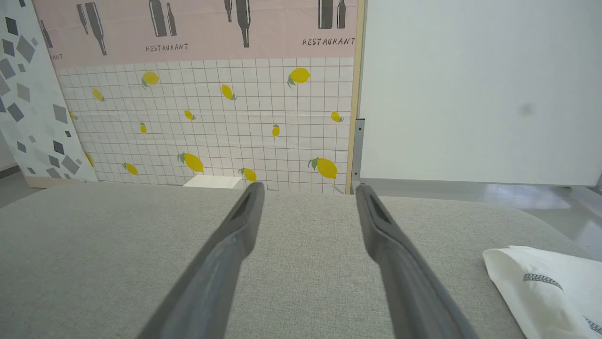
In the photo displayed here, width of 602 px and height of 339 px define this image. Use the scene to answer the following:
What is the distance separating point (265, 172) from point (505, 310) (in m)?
0.873

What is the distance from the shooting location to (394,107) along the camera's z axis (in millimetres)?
971

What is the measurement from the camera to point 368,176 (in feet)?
3.686

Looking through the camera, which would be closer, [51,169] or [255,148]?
[255,148]

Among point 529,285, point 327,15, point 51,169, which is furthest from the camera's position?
point 51,169

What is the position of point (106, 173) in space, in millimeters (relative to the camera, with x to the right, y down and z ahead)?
(-991, 26, 1148)

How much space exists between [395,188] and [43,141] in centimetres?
181.3

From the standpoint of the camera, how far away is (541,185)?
102.8cm

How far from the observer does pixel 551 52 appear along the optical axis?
0.795 meters

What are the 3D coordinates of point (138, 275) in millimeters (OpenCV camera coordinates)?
(-188, 124, 260)

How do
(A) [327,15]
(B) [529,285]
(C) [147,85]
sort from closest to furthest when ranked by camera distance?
(B) [529,285]
(A) [327,15]
(C) [147,85]

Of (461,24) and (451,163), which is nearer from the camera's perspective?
(461,24)

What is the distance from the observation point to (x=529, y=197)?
107.4 cm

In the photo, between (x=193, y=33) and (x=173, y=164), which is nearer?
(x=193, y=33)

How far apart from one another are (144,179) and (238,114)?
624 mm

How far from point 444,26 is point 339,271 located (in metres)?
0.981

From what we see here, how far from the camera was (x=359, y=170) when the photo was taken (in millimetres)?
1102

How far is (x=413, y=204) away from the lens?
1.326 feet

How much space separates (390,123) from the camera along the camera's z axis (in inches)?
39.46

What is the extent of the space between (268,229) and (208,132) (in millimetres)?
755

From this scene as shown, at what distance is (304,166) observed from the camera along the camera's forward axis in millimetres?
965

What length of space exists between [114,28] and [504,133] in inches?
64.04

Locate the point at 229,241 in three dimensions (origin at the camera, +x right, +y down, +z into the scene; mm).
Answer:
(-23, 23, 73)
